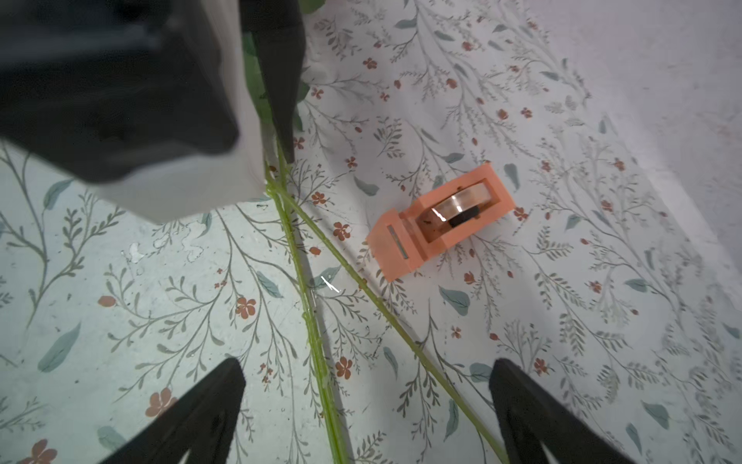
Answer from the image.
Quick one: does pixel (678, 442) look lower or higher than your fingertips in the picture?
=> In the picture, pixel (678, 442) appears lower than the fingertips.
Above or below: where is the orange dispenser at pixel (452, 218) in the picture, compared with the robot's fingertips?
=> In the picture, the orange dispenser at pixel (452, 218) is above the robot's fingertips.
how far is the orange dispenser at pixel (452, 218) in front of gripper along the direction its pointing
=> Approximately 0.123m.
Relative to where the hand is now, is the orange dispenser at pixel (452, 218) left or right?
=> Easy: right.
